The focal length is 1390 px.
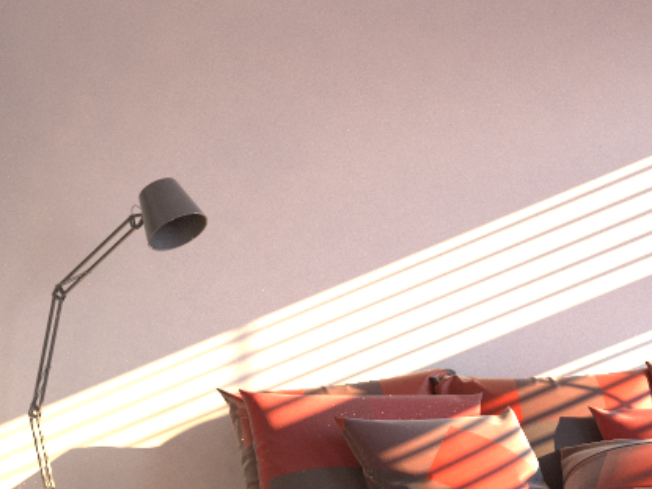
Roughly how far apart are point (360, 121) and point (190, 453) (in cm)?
125

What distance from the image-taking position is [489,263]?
4.78 m

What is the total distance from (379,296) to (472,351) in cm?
36

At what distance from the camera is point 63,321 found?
4.78m

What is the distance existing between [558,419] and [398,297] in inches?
28.7

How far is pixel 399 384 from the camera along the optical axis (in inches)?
178

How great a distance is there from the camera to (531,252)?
4781 mm

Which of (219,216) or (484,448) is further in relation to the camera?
(219,216)

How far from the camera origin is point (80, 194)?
4819 millimetres

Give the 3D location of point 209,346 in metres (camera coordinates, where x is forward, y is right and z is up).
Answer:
(4.76, -0.39, -0.34)

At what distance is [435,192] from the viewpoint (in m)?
4.80

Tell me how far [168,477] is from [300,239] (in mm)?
925

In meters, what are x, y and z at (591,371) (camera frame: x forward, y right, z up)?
(4.74, 0.87, -0.43)

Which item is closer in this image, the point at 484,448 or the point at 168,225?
the point at 484,448

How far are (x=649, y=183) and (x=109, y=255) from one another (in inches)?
70.9

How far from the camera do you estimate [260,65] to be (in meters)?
4.85

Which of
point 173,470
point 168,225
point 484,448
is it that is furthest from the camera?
point 173,470

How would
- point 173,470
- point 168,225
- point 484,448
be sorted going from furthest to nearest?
1. point 173,470
2. point 168,225
3. point 484,448

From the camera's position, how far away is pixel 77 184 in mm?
4818

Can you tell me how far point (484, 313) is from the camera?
476 centimetres

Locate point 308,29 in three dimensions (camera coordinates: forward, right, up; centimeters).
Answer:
(486, -7, 71)

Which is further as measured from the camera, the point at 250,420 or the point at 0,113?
the point at 0,113

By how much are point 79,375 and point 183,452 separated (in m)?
0.45
